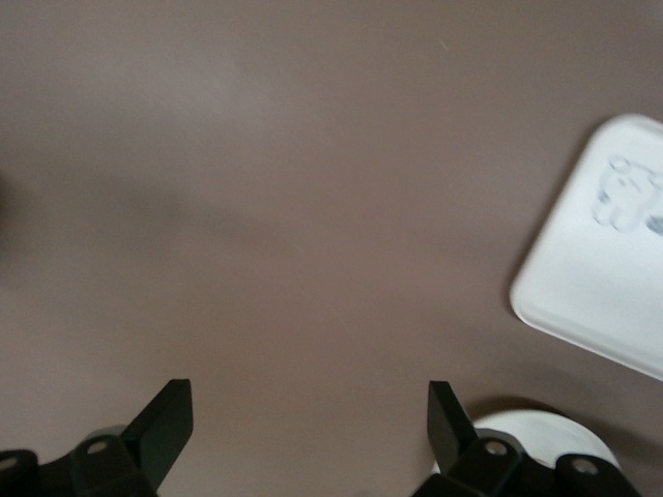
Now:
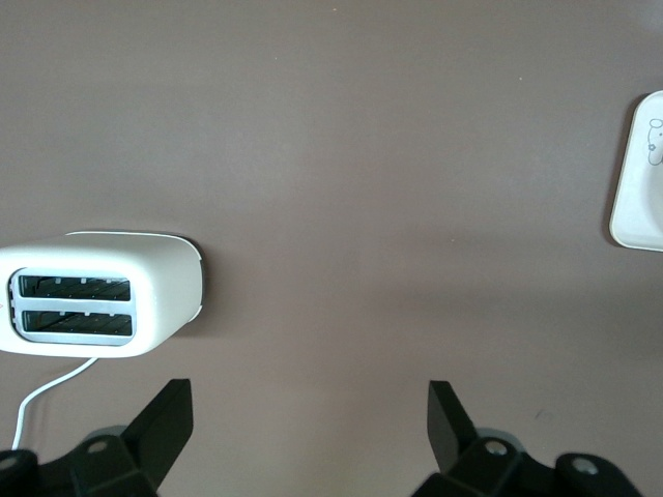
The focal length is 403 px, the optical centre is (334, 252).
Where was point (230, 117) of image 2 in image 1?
out of view
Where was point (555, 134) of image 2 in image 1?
[473, 138]
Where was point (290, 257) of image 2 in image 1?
[89, 205]
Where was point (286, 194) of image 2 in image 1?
[96, 120]
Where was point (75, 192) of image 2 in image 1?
out of view
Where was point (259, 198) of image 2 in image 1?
[62, 116]
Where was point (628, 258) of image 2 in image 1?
[526, 337]
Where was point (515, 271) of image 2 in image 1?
[370, 310]
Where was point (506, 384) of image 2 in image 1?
[325, 444]
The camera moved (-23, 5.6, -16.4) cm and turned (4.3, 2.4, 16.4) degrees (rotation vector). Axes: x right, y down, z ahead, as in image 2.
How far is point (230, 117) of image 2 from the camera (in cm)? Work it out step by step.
Same point in image 1: out of view, so can't triangulate
Depth by eye ≈ 57.5 cm
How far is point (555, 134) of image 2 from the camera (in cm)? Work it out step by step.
Same point in image 1: (473, 138)
Lens distortion: small
Without the rotation = (473, 138) rotated by (-4.3, -2.4, -16.4) degrees = (420, 140)
Shift in x = 420 − 555 = -135 px
Pixels from centre = 420 − 334 = 86 px
Depth = (focal length × move right − pixels from centre × move ahead) / shift = (403 × (-23) − 86 × (-16.4)) / (-135) = (-9269 − (-1410.4)) / (-135) = -7858.6 / (-135) = 58.2 cm
